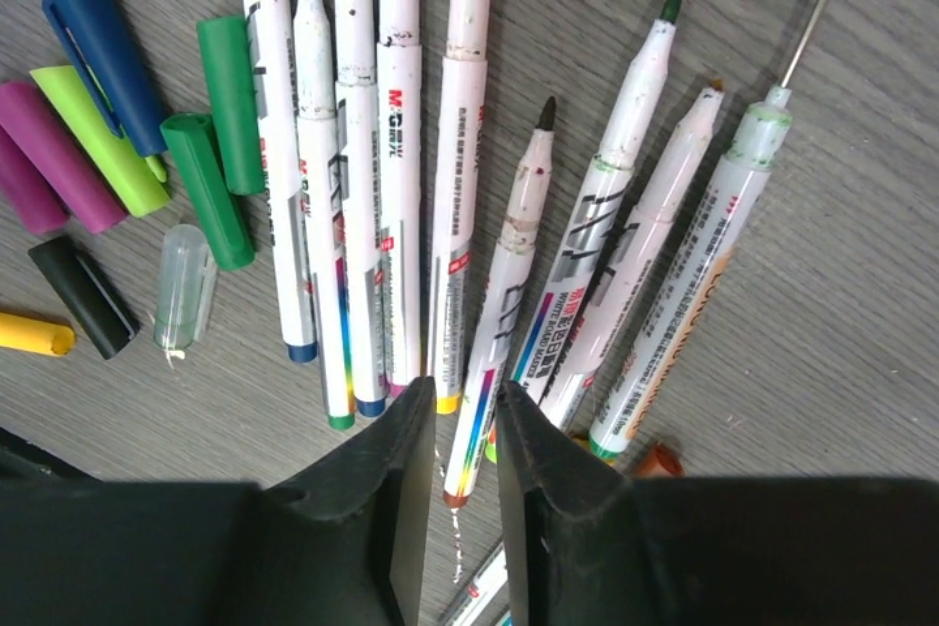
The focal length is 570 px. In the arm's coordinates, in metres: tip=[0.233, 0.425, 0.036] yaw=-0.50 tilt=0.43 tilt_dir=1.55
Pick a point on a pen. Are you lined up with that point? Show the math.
Pen: at (466, 42)
Where the gripper would land: (471, 362)
Offset right in the picture ≈ 0.000 m
Offset up in the picture ≈ 0.082 m
Picture right, in the arm's axes = (cos(yaw), sin(yaw)) = (cos(-0.50), sin(-0.50)) = (0.878, -0.479)
Picture up, in the arm's axes = (-sin(yaw), cos(yaw)) = (0.479, 0.878)
Move = offset right × picture right + offset up × picture up = 0.000 × (0.878, -0.479) + 0.082 × (0.479, 0.878) = (0.039, 0.072) m
Goal = tip + move = (0.233, 0.425) + (0.039, 0.072) = (0.272, 0.497) m
Distance to move = √(0.039² + 0.072²) = 0.082 m
Lined up (within 0.02 m)? 0.082 ≥ 0.02, so no
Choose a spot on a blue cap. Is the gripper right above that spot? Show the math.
Blue cap: at (136, 118)
Where the gripper would land: (471, 362)
Offset right in the picture ≈ -0.085 m
Offset up in the picture ≈ 0.064 m
Picture right, in the arm's axes = (cos(yaw), sin(yaw)) = (cos(-0.50), sin(-0.50)) = (0.878, -0.479)
Picture up, in the arm's axes = (-sin(yaw), cos(yaw)) = (0.479, 0.878)
Move = offset right × picture right + offset up × picture up = -0.085 × (0.878, -0.479) + 0.064 × (0.479, 0.878) = (-0.044, 0.097) m
Goal = tip + move = (0.233, 0.425) + (-0.044, 0.097) = (0.189, 0.522) m
Distance to move = √((-0.044)² + 0.097²) = 0.107 m
Lined up (within 0.02 m)? 0.107 ≥ 0.02, so no
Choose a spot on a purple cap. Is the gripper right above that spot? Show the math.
Purple cap: at (17, 104)
Where the gripper would land: (471, 362)
Offset right in the picture ≈ -0.121 m
Offset up in the picture ≈ 0.066 m
Picture right, in the arm's axes = (cos(yaw), sin(yaw)) = (cos(-0.50), sin(-0.50)) = (0.878, -0.479)
Picture up, in the arm's axes = (-sin(yaw), cos(yaw)) = (0.479, 0.878)
Move = offset right × picture right + offset up × picture up = -0.121 × (0.878, -0.479) + 0.066 × (0.479, 0.878) = (-0.075, 0.116) m
Goal = tip + move = (0.233, 0.425) + (-0.075, 0.116) = (0.158, 0.541) m
Distance to move = √((-0.075)² + 0.116²) = 0.138 m
Lined up (within 0.02 m)? 0.138 ≥ 0.02, so no
